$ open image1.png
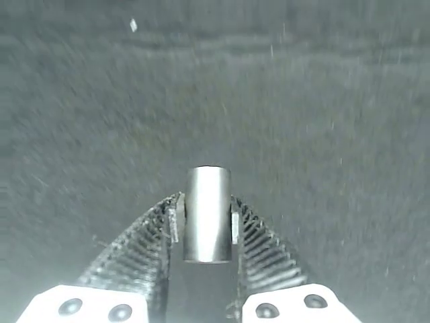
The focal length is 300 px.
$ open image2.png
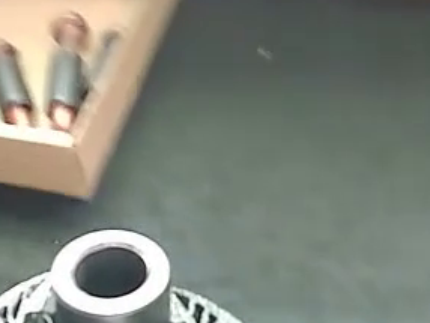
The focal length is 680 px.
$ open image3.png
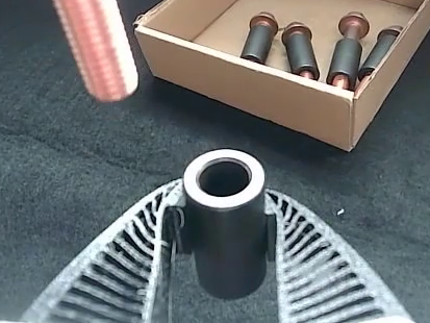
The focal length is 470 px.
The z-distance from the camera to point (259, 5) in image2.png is 39cm.
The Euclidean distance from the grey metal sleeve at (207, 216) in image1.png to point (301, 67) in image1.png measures 9cm.
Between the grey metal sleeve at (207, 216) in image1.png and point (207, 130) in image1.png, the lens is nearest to the grey metal sleeve at (207, 216) in image1.png.
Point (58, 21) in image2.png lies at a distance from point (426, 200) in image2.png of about 21cm.
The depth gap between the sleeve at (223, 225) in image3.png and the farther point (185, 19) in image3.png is 22cm.
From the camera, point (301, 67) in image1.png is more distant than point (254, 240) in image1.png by 5cm.
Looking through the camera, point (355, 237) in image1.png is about 18cm away.
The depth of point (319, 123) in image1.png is 16cm.
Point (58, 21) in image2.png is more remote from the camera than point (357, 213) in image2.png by 6cm.
